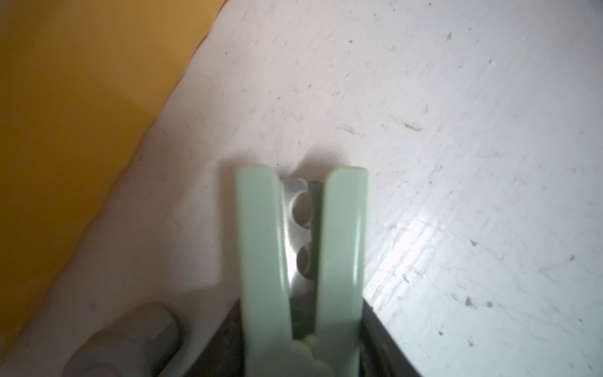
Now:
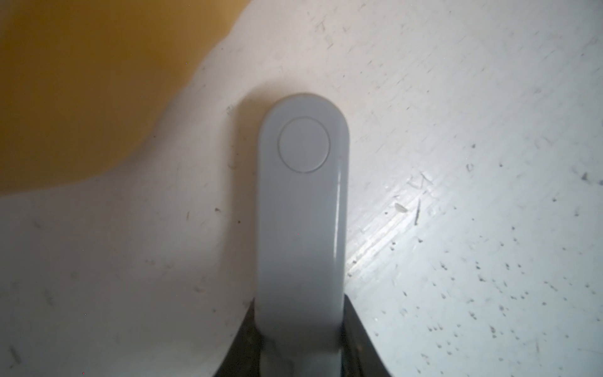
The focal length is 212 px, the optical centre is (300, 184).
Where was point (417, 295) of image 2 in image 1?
out of view
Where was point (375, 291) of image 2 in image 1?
out of view
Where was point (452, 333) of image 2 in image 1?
out of view
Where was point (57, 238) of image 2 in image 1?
out of view
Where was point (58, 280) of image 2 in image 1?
out of view
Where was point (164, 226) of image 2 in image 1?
out of view
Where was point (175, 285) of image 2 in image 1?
out of view
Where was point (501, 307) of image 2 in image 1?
out of view
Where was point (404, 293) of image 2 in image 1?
out of view
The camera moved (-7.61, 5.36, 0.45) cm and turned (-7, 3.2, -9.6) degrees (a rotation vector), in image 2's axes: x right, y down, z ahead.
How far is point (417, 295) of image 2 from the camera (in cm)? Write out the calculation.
Match in image 1: out of view, so can't triangulate
Depth by eye ≈ 10.2 cm
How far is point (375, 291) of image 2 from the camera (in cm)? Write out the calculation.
Match in image 1: out of view, so can't triangulate
Depth by eye ≈ 10.1 cm
